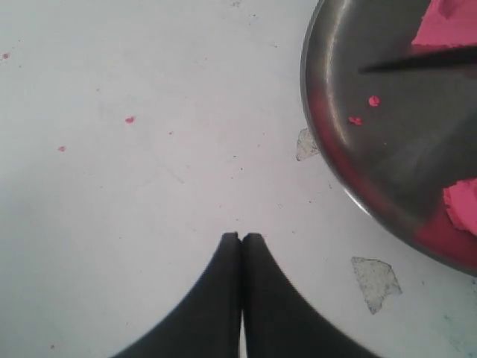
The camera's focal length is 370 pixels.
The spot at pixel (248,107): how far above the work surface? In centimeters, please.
0.0

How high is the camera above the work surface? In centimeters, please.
23.6

